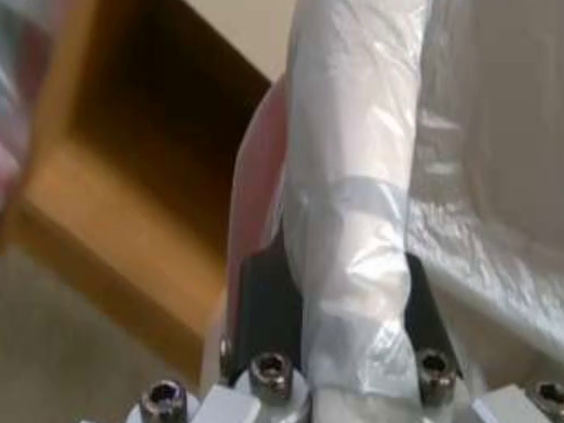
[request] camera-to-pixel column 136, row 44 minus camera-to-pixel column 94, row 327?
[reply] About 5.0 inches.
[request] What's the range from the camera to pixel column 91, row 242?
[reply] About 18.1 inches.
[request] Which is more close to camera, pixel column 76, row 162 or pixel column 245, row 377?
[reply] Pixel column 245, row 377.
